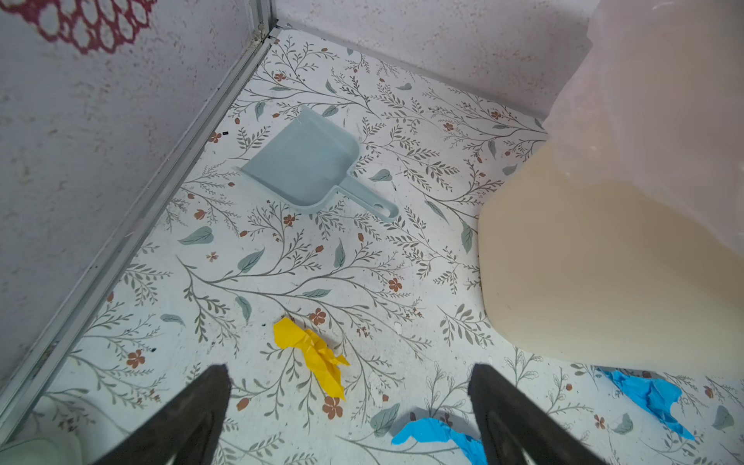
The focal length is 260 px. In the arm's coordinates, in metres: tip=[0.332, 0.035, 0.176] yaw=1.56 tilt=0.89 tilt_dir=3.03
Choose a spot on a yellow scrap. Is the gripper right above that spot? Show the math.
Yellow scrap: pixel (310, 353)
Spot straight below the gripper: (325, 366)
Gap right in the image ≈ -0.014 m
Gap up in the image ≈ 0.010 m
Image right, in the arm's axes = (cos(yaw), sin(yaw)) = (cos(1.56), sin(1.56)) = (0.011, 1.000)
Image up, in the arm's axes = (-sin(yaw), cos(yaw)) = (-1.000, 0.011)
Move = gap right * image right + gap up * image up = -0.014 * (0.011, 1.000) + 0.010 * (-1.000, 0.011) = (-0.010, -0.014) m
Goal = tip + move = (0.332, 0.035) + (-0.010, -0.014) = (0.322, 0.021) m
Distance to move = sqrt((-0.010)^2 + (-0.014)^2) = 0.017 m
Lined up (within 0.02 m)? 0.017 < 0.02, so yes
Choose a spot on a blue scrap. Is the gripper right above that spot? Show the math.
Blue scrap: pixel (439, 435)
Spot straight below the gripper: (325, 366)
Gap right in the image ≈ 0.107 m
Gap up in the image ≈ -0.055 m
Image right, in the arm's axes = (cos(yaw), sin(yaw)) = (cos(1.56), sin(1.56)) = (0.011, 1.000)
Image up, in the arm's axes = (-sin(yaw), cos(yaw)) = (-1.000, 0.011)
Move = gap right * image right + gap up * image up = 0.107 * (0.011, 1.000) + (-0.055) * (-1.000, 0.011) = (0.056, 0.106) m
Goal = tip + move = (0.332, 0.035) + (0.056, 0.106) = (0.388, 0.141) m
Distance to move = sqrt(0.056^2 + 0.106^2) = 0.120 m
Lined up (within 0.02 m)? 0.120 >= 0.02, so no
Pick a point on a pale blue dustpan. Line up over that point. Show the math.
Pale blue dustpan: pixel (306, 161)
Spot straight below the gripper: (325, 366)
Gap right in the image ≈ -0.030 m
Gap up in the image ≈ 0.221 m
Image right, in the arm's axes = (cos(yaw), sin(yaw)) = (cos(1.56), sin(1.56)) = (0.011, 1.000)
Image up, in the arm's axes = (-sin(yaw), cos(yaw)) = (-1.000, 0.011)
Move = gap right * image right + gap up * image up = -0.030 * (0.011, 1.000) + 0.221 * (-1.000, 0.011) = (-0.221, -0.028) m
Goal = tip + move = (0.332, 0.035) + (-0.221, -0.028) = (0.111, 0.007) m
Distance to move = sqrt((-0.221)^2 + (-0.028)^2) = 0.223 m
Already lined up (within 0.02 m)? 0.223 >= 0.02, so no
